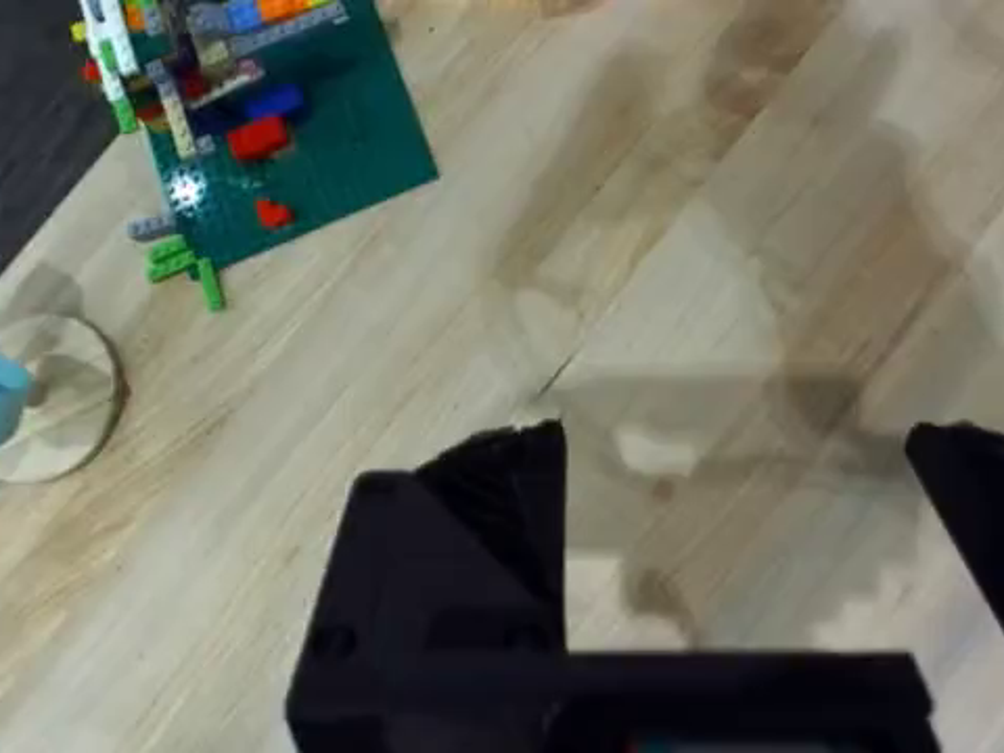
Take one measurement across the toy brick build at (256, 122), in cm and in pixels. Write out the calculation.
Actual span ≈ 16.0 cm
Edges: (153, 153), (402, 80)
Span in pixels = √((402 - 153)² + (153 - 80)²) = 259 px
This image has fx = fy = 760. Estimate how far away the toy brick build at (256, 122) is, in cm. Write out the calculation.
Distance = focal length × actual span / span in pixels = 760 × 16.0 / 259 = 46.9 cm
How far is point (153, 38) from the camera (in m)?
0.370
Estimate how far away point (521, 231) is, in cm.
43.7
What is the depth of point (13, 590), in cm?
44.0
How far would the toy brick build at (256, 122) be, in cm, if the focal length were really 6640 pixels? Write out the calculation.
Distance = focal length × actual span / span in pixels = 6640 × 16.0 / 259 = 410.2 cm
